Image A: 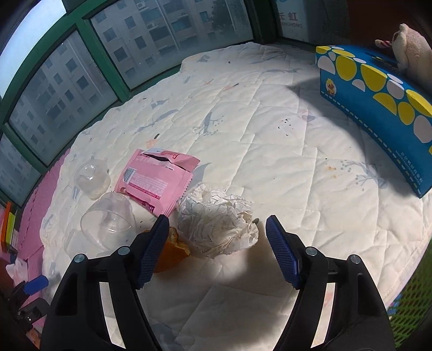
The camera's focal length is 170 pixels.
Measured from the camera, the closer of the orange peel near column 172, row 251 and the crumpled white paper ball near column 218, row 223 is the crumpled white paper ball.
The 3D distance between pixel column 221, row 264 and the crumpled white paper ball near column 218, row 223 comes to 4.9 centimetres.
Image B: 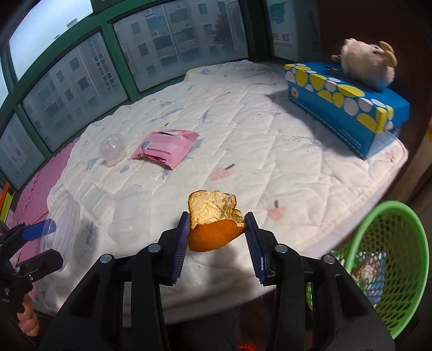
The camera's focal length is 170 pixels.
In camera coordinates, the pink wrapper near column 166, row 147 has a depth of 25.8 centimetres.
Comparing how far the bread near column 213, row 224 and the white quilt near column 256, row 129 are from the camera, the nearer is the bread.
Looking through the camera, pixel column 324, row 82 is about 18.4 centimetres away.
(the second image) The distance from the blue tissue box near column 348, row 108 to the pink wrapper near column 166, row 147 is 28.1 centimetres.
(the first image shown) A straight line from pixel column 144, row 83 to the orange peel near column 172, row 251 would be 61.1 centimetres long.
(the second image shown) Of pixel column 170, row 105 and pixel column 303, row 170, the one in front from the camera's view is pixel column 303, row 170.
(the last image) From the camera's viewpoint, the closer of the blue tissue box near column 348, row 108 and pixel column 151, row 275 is pixel column 151, row 275.
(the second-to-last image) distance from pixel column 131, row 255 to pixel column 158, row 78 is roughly 61.3 centimetres
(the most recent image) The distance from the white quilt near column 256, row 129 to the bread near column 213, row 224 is 20.8 centimetres.
